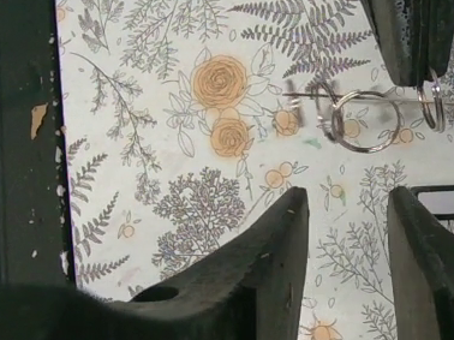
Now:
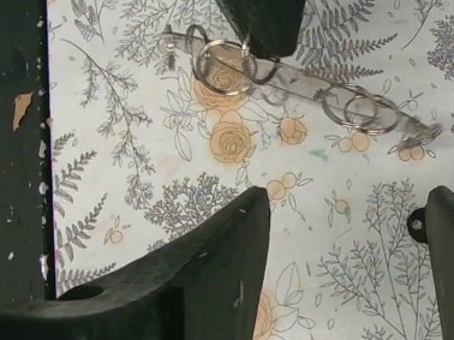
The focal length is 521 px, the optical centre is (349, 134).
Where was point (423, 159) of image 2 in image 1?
[412, 141]
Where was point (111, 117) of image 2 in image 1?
[118, 121]
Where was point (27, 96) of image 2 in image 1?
[42, 107]
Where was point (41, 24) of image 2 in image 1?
[52, 41]
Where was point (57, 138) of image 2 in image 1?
[70, 144]
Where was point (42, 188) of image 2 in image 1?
[59, 190]
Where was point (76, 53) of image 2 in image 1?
[84, 65]
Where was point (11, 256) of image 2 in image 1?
[34, 254]
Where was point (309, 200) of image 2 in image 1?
[305, 186]
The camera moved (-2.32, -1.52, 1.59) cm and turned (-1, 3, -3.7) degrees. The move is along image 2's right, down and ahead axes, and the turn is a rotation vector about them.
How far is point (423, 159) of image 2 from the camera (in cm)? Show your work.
Match in image 1: (412, 141)
Lens distortion: small
Corrected for the turn = (412, 141) rotated by (1, -3, 3.7) degrees = (384, 135)
Disparity in x = 384 - 423 = -39 px
Pixels from centre = 384 - 349 = 35 px
Depth = (focal length · move right - pixels from centre · move ahead) / disparity = (521 · (-2.32) - 35 · 1.59) / (-39) = (-1208.72 - 55.65) / (-39) = -1264.37 / (-39) = 32.4 cm
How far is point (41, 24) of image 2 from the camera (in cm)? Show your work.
Match in image 1: (52, 41)
Lens distortion: small
Corrected for the turn = (52, 41) rotated by (1, -3, 3.7) degrees = (21, 8)
Disparity in x = 21 - 41 = -20 px
Pixels from centre = 21 - 349 = -328 px
Depth = (focal length · move right - pixels from centre · move ahead) / disparity = (521 · (-2.32) - (-328) · 1.59) / (-20) = (-1208.72 - (-521.52)) / (-20) = -687.2 / (-20) = 34.4 cm
